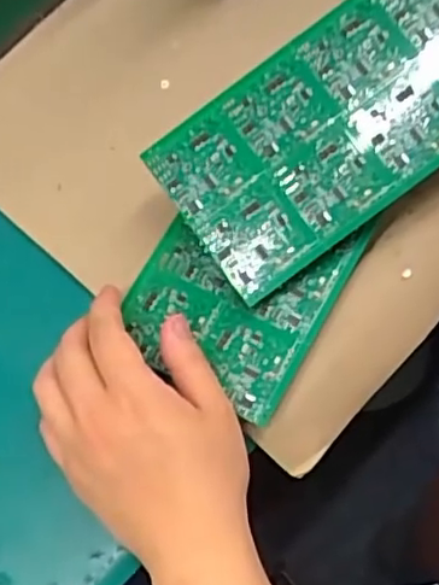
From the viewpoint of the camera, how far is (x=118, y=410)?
1.275ft

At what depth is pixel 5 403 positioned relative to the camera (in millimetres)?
472

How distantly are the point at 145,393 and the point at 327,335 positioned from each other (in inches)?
4.72

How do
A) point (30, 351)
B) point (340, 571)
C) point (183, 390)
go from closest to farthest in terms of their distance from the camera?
point (183, 390), point (30, 351), point (340, 571)

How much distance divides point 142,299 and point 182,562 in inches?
6.17

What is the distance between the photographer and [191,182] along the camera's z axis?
447 mm

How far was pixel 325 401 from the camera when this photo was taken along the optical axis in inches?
17.53

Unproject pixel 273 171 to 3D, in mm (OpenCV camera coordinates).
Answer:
(32, -71, 442)

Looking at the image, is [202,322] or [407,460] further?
[407,460]

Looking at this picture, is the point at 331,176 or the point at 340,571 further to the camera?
the point at 340,571

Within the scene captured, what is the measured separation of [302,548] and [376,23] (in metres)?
0.37

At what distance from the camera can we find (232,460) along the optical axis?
399 millimetres

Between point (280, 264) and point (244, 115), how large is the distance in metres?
0.09

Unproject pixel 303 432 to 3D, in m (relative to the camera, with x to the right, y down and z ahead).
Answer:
(0.050, 0.084, 0.443)

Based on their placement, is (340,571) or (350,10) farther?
(340,571)

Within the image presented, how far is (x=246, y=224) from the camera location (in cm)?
43.9

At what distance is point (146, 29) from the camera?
21.09 inches

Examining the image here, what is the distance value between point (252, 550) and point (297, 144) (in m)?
0.23

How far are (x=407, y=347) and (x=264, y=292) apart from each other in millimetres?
100

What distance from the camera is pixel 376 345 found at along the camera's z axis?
454mm

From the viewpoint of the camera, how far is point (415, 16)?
17.18 inches

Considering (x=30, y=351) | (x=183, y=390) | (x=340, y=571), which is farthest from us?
(x=340, y=571)

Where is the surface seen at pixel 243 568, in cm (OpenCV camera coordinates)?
(1.2, 14.4, 38.2)
